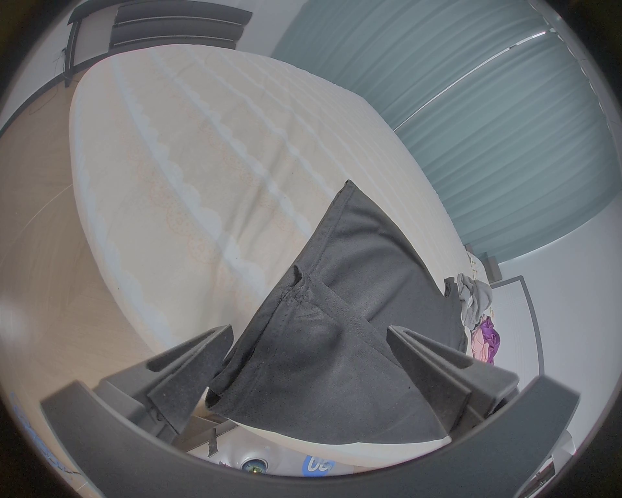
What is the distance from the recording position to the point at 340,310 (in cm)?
15.5

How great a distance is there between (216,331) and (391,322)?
7.99 inches

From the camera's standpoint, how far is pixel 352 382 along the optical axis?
13.2 cm

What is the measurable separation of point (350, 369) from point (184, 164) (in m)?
0.243

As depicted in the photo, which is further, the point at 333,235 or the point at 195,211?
the point at 333,235

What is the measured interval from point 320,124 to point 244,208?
0.877ft

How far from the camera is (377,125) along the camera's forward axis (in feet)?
2.160

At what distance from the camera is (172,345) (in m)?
0.084

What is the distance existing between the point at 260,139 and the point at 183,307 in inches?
7.76

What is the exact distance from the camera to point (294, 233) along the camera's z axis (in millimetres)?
165

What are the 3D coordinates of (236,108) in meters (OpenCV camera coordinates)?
(-0.101, -0.193, 0.177)

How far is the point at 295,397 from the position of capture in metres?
0.101

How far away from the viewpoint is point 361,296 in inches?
7.04

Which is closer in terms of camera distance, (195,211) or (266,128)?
(195,211)

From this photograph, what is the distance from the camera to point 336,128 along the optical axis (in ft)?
1.062

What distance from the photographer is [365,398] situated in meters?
0.132

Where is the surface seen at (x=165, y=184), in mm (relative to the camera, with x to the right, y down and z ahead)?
(-119, -53, 106)

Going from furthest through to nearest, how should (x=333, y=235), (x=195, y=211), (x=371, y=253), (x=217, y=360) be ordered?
(x=371, y=253)
(x=333, y=235)
(x=195, y=211)
(x=217, y=360)

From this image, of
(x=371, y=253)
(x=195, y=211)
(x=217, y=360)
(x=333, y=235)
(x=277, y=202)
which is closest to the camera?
(x=217, y=360)

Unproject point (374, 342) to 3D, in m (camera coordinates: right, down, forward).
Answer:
(0.071, 0.104, 0.166)

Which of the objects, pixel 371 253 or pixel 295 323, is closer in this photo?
pixel 295 323

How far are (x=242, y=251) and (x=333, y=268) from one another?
0.293ft

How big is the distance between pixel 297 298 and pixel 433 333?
309 mm
